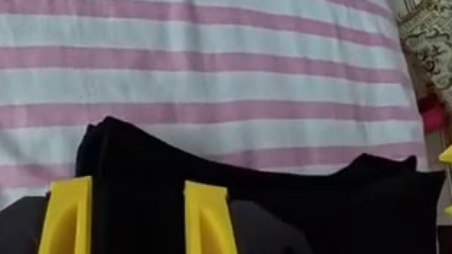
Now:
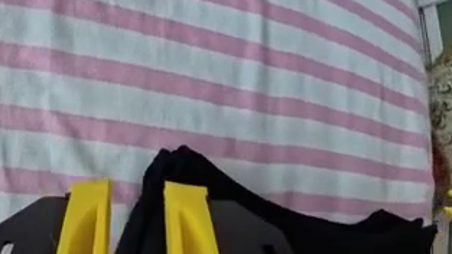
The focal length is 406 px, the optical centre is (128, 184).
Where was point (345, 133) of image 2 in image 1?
[303, 79]
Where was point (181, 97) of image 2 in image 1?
[103, 70]
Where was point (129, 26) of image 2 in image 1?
[38, 11]
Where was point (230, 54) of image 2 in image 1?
[152, 18]
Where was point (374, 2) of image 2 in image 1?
out of view
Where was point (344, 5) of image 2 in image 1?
out of view
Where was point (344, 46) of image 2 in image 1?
out of view
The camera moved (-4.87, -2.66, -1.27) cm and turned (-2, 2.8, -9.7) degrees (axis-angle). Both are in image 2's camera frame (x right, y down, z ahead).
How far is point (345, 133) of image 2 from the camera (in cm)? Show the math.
Match in image 1: (303, 79)
Lens distortion: too large to triangulate
Depth ~ 31.9 cm
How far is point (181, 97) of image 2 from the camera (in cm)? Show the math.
Match in image 1: (103, 70)
Lens distortion: small
With the camera's turn undone = (103, 70) rotated by (2, -2.8, 9.7) degrees = (104, 50)
Disparity in x = 104 - 181 = -77 px
Pixels from centre = 104 - 128 = -24 px
Depth = (focal length * move right - pixels from centre * move ahead) / disparity = (406 * (-4.87) - (-24) * (-1.27)) / (-77) = (-1977.22 - 30.48) / (-77) = -2007.7 / (-77) = 26.1 cm
